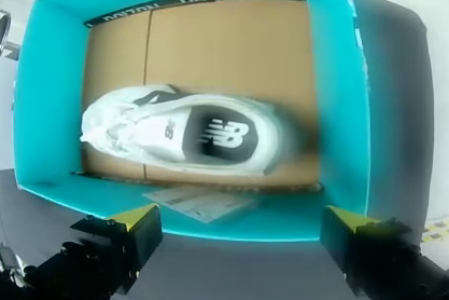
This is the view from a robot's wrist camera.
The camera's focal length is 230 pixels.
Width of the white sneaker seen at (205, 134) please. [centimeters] 8.0
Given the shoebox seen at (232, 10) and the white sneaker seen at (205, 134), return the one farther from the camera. shoebox
